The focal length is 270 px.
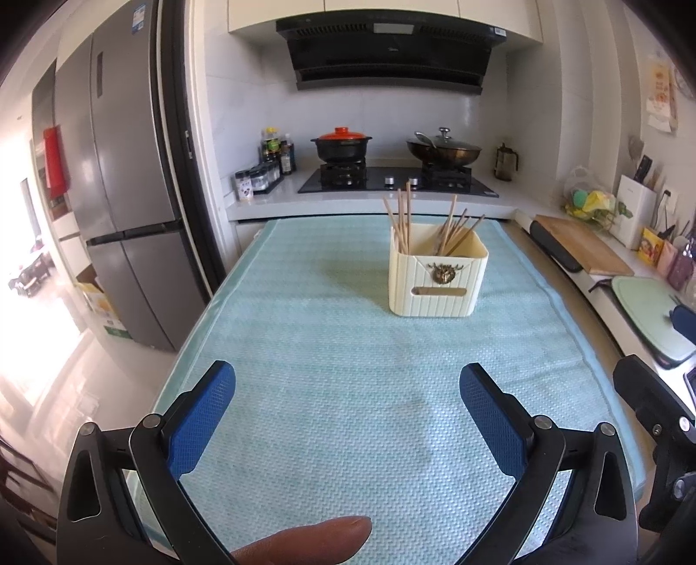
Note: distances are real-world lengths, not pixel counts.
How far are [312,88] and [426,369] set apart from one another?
125.9 cm

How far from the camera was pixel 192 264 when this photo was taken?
37.12 inches

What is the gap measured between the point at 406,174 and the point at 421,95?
469 millimetres

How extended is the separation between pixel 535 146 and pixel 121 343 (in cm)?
273.3

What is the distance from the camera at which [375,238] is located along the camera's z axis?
72.4 cm

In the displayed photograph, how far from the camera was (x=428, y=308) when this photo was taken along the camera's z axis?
45.4 centimetres

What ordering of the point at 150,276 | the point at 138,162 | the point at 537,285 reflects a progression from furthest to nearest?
1. the point at 150,276
2. the point at 138,162
3. the point at 537,285

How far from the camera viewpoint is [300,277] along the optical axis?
1.927 ft

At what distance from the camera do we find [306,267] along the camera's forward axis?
624 mm

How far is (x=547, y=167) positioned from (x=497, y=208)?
386 millimetres

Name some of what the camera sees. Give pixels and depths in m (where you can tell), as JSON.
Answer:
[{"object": "pot", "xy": [341, 144], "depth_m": 0.934}, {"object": "cream ribbed holder", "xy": [437, 278], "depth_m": 0.414}, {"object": "lidded wok", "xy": [443, 150], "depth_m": 0.857}, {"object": "blue mat", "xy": [349, 347], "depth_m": 0.422}, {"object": "stove", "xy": [395, 177]}, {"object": "fridge", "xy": [117, 194]}]

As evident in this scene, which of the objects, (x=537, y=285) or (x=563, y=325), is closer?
(x=563, y=325)

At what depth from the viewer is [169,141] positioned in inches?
25.21

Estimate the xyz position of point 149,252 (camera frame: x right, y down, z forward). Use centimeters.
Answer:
(-84.5, -15.2, 92.7)

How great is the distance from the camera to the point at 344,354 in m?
0.412

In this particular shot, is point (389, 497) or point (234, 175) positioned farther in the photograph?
point (234, 175)

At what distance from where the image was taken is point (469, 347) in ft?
1.314

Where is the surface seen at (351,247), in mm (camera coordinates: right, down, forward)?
(13, -104, 689)
